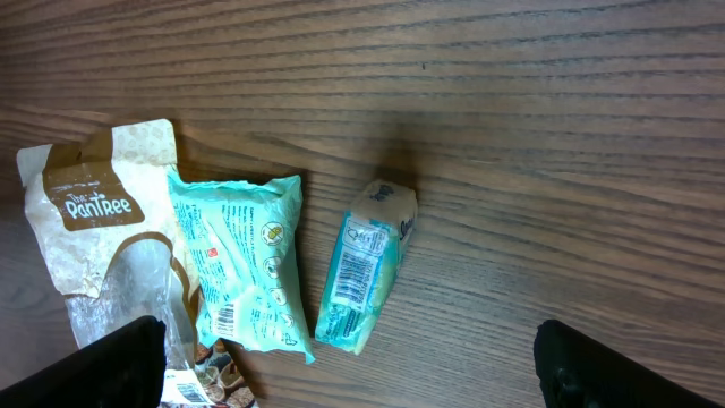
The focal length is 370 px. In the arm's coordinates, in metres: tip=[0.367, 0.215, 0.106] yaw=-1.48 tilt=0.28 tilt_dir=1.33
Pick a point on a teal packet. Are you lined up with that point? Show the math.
Teal packet: at (378, 222)
Spot straight below the gripper: (398, 238)
Offset right in the image ≈ -0.007 m
Offset up in the image ≈ 0.008 m
Image right, in the arm's axes = (cos(yaw), sin(yaw)) = (cos(-1.48), sin(-1.48)) = (0.091, -0.996)
Image up, in the arm's axes = (-sin(yaw), cos(yaw)) = (0.996, 0.091)
Move = offset right × image right + offset up × image up = -0.007 × (0.091, -0.996) + 0.008 × (0.996, 0.091) = (0.007, 0.008) m
New position = tip + move = (0.367, 0.215) + (0.007, 0.008) = (0.374, 0.223) m
Length of the move = √(0.007² + 0.008²) = 0.011 m
Lined up (within 0.02 m)? 0.011 < 0.02, so yes
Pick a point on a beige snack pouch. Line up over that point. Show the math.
Beige snack pouch: at (99, 209)
Spot straight below the gripper: (398, 238)
Offset right in the image ≈ -0.213 m
Offset up in the image ≈ -0.023 m, after correcting for the viewing angle (in raw pixels, the point is above the landing spot)
Image right, in the arm's axes = (cos(yaw), sin(yaw)) = (cos(-1.48), sin(-1.48)) = (0.091, -0.996)
Image up, in the arm's axes = (-sin(yaw), cos(yaw)) = (0.996, 0.091)
Move = offset right × image right + offset up × image up = -0.213 × (0.091, -0.996) + (-0.023) × (0.996, 0.091) = (-0.042, 0.210) m
New position = tip + move = (0.367, 0.215) + (-0.042, 0.210) = (0.325, 0.425) m
Length of the move = √((-0.042)² + 0.210²) = 0.214 m
Lined up before the move (within 0.02 m)? 0.214 ≥ 0.02, so no
